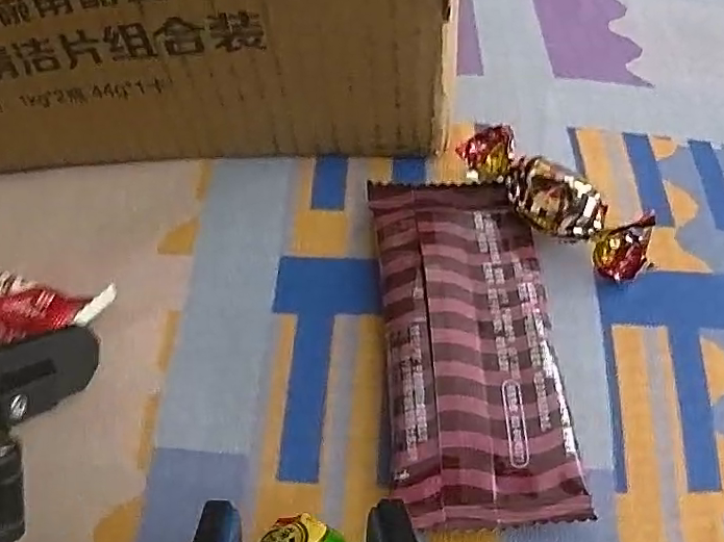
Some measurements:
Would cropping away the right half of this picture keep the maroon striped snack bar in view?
no
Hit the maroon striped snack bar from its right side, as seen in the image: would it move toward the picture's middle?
yes
